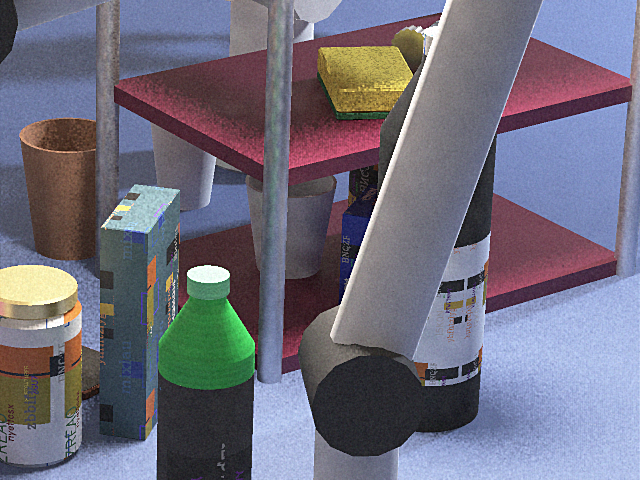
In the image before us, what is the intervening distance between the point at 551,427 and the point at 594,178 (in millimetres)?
536

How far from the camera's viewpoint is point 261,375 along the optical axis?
210.1cm

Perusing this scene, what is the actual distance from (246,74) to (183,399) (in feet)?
1.54

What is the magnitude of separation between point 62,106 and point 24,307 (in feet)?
2.58

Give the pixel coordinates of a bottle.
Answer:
[205, 386]

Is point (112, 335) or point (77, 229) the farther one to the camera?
point (77, 229)

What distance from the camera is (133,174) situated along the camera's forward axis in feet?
8.21

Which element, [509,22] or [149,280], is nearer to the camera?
[509,22]

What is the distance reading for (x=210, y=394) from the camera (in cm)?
184.7

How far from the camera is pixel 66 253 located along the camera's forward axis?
7.568 feet

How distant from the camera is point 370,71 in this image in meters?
2.18

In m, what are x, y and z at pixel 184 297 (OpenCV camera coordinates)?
(-0.114, 0.048, 2.213)

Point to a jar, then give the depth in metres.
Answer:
(39,366), 1.919 metres

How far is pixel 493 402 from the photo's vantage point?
2085mm

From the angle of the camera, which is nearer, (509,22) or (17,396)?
(509,22)

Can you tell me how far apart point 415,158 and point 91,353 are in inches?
20.27

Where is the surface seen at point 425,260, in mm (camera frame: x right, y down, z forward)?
(69, 13, 1714)

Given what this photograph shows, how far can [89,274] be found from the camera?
2.29m

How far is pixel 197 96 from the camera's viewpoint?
2190 millimetres
